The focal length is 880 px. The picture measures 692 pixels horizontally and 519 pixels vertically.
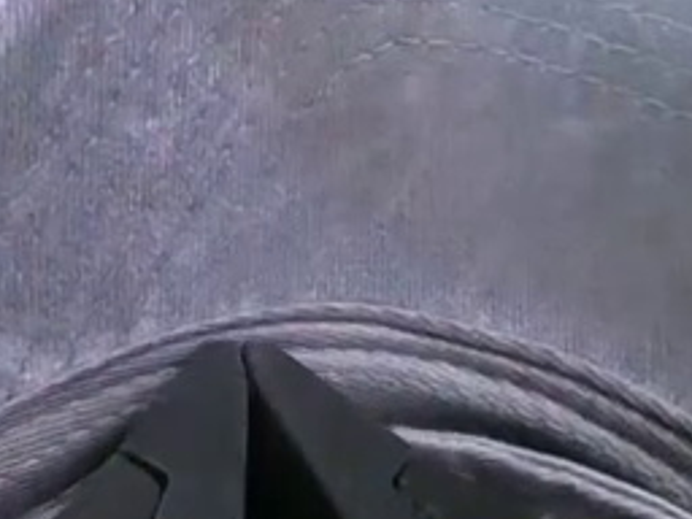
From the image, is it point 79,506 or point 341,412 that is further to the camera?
point 341,412

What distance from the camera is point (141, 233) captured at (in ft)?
0.37

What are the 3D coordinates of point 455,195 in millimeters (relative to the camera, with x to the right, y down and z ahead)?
(14, -9, 123)

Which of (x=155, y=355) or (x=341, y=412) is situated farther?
(x=155, y=355)

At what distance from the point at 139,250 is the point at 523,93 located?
0.183 feet

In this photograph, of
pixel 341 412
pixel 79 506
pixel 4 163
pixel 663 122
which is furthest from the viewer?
pixel 663 122

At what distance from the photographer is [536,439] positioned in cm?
12.4

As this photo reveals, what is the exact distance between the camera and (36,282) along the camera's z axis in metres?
0.11

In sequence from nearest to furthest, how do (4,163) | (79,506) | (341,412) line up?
(79,506)
(341,412)
(4,163)

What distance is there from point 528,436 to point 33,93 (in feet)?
0.26

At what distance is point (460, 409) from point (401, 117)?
1.55 inches

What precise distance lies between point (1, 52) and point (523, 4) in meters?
0.07

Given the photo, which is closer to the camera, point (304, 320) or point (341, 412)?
point (341, 412)

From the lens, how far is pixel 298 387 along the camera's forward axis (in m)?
0.09

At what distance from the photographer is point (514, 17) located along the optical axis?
124 mm

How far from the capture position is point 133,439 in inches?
3.01

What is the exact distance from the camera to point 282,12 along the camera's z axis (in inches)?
4.59

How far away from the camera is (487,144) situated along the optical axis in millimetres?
124

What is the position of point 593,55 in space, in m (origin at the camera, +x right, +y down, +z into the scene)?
(0.033, -0.028, 0.126)

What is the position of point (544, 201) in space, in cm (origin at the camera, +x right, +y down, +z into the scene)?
(2.6, -0.8, 12.6)

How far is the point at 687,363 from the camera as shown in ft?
0.43
